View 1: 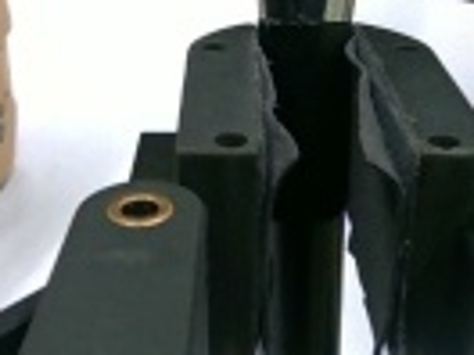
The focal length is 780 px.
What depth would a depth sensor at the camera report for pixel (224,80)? It's about 9.1 centimeters away.
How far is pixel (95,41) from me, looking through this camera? About 42.5 centimeters from the camera.
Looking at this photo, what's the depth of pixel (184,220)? Roughly 7.2 centimeters from the viewpoint.
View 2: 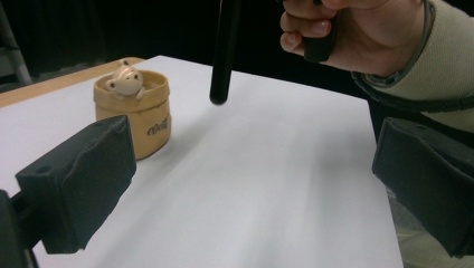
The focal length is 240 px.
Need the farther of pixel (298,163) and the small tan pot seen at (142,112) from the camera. Pixel (298,163) is further.
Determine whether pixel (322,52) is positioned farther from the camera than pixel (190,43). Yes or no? No.
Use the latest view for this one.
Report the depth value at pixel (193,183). Maybe 25.1 centimeters.
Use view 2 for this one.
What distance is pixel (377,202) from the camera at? 25.0 centimeters or so.
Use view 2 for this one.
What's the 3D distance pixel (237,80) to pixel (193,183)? About 32.6 centimeters apart.
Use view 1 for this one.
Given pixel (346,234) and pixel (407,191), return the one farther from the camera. Pixel (346,234) is more distant.
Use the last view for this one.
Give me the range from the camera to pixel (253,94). 47.2 centimeters.
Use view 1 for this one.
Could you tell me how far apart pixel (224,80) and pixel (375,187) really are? roughly 2.1 centimeters
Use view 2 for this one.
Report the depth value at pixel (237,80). Somewhere near 52.7 centimeters.
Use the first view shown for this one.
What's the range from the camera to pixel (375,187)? Approximately 8.5 centimeters.
